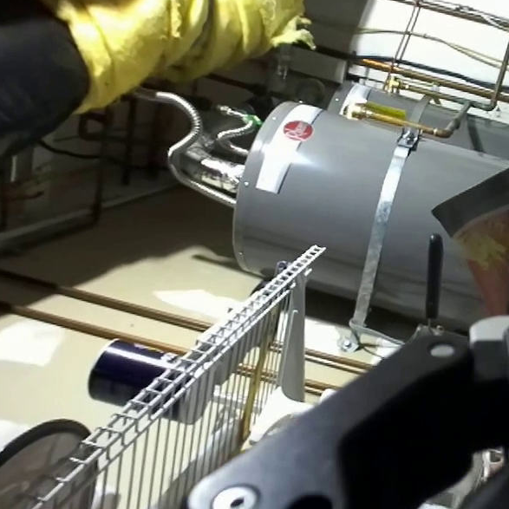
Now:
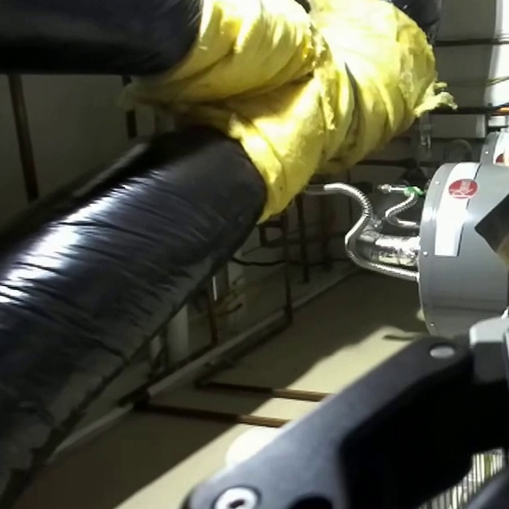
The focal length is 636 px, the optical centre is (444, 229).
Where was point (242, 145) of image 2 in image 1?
[69, 28]
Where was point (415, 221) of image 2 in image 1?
[247, 150]
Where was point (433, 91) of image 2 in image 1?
[295, 25]
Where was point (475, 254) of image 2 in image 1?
[295, 195]
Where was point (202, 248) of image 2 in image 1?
[0, 126]
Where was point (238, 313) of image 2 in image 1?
[37, 201]
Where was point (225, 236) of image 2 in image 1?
[31, 119]
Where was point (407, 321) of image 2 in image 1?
[221, 245]
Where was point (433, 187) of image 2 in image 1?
[269, 122]
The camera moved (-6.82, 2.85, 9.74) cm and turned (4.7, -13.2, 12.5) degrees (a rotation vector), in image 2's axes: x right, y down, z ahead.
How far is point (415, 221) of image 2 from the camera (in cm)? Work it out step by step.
Same point in image 1: (247, 150)
Lens distortion: small
Corrected for the turn = (247, 150) rotated by (-4.7, 13.2, -12.5) degrees = (393, 231)
Disparity in x = 393 − 415 = -22 px
Pixels from centre = 393 − 444 = -51 px
Depth = (focal length × move right − pixels from centre × move ahead) ÷ disparity = (636 × (-6.82) − (-51) × 9.74) ÷ (-22) = (-4337.52 − (-496.74)) ÷ (-22) = -3840.78 ÷ (-22) = 174.6 cm
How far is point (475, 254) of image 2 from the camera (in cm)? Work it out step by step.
Same point in image 1: (295, 195)
Lens distortion: small
Corrected for the turn = (295, 195) rotated by (-4.7, 13.2, -12.5) degrees = (445, 264)
Disparity in x = 445 − 475 = -30 px
Pixels from centre = 445 − 444 = 1 px
Depth = (focal length × move right − pixels from centre × move ahead) ÷ disparity = (636 × (-6.82) − 1 × 9.74) ÷ (-30) = (-4337.52 − 9.74) ÷ (-30) = -4347.26 ÷ (-30) = 144.9 cm
